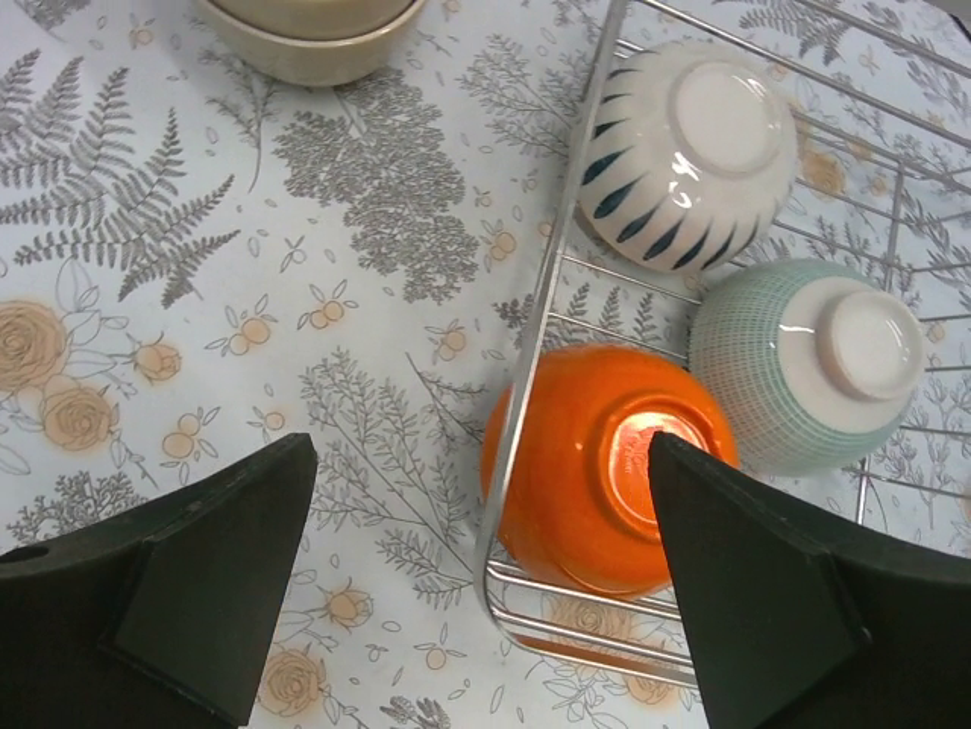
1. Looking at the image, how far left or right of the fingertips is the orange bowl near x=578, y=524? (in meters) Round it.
0.04m to the right
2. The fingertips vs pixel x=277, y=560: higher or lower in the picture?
higher
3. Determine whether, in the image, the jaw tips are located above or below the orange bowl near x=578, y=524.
above
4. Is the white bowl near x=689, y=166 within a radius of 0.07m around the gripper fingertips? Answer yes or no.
no
